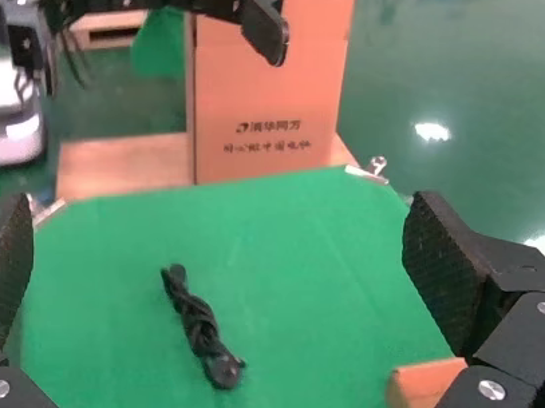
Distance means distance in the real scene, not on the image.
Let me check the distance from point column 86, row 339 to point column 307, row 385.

Approximately 268 mm.

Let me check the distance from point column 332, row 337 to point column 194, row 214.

Approximately 297 mm.

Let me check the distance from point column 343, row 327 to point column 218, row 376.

Approximately 177 mm.

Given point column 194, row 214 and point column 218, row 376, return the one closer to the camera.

Point column 218, row 376.

